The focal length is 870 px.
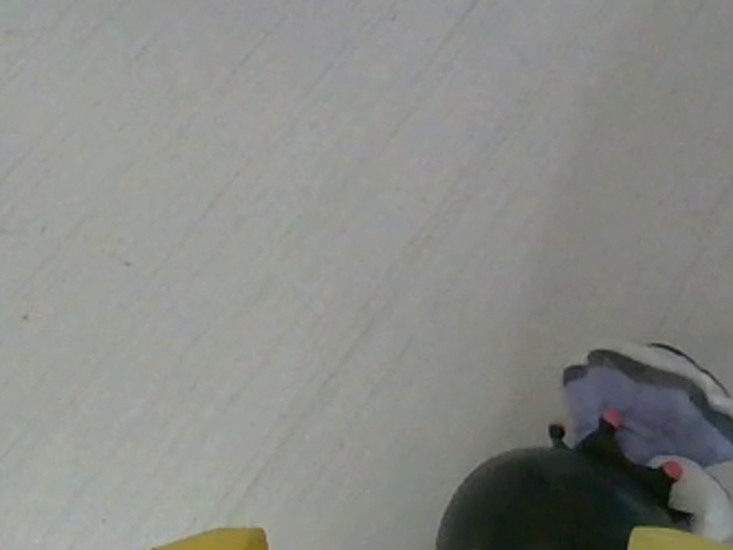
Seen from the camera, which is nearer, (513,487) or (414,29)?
(513,487)

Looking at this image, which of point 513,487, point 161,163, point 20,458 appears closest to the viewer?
point 513,487

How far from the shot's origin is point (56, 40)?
7.92 inches

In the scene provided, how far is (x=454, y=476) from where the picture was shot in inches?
5.88

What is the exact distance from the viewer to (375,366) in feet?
0.523

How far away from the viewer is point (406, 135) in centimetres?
18.0

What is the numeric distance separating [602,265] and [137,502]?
95 millimetres

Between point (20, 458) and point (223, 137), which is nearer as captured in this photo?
point (20, 458)

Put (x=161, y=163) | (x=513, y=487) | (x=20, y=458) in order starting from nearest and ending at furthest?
(x=513, y=487)
(x=20, y=458)
(x=161, y=163)

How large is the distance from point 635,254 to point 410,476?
0.060 metres

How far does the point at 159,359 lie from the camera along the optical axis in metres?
0.165

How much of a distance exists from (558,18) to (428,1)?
0.097ft

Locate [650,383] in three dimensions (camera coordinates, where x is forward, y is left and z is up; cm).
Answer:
(12.4, -4.2, -1.6)

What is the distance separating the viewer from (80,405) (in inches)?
6.44

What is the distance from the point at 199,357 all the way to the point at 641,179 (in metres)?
0.093

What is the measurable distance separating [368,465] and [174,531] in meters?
0.035

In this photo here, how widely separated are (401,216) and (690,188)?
58mm

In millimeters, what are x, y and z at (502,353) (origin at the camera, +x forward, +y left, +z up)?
(158, -25, -14)

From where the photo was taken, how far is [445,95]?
0.600 ft

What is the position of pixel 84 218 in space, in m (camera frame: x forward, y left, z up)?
(0.180, 0.057, 0.011)

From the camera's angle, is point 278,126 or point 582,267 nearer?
point 582,267

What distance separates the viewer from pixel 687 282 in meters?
0.159

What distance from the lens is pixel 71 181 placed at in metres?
0.185
